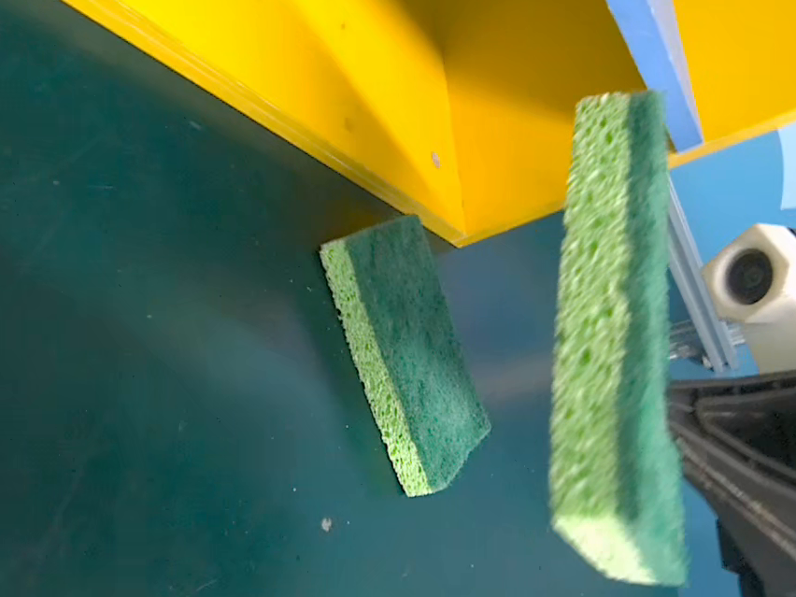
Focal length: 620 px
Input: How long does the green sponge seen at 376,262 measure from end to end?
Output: 4.4 inches
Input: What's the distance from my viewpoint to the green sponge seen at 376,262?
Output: 10.6 inches
